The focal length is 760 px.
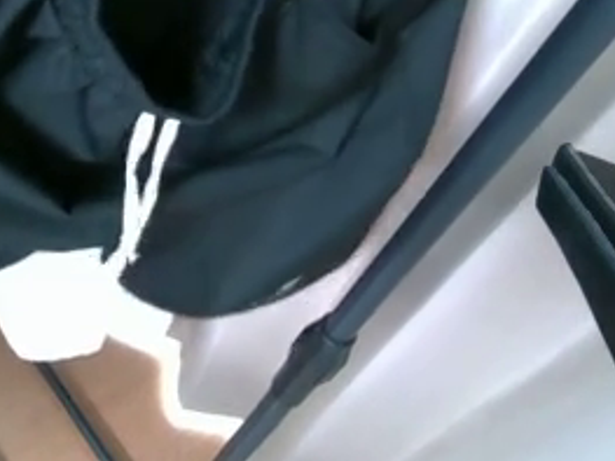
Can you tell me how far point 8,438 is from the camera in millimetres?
1095

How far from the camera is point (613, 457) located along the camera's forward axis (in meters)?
0.795

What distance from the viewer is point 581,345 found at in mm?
733

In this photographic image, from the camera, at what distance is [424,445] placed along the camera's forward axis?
1.014 metres
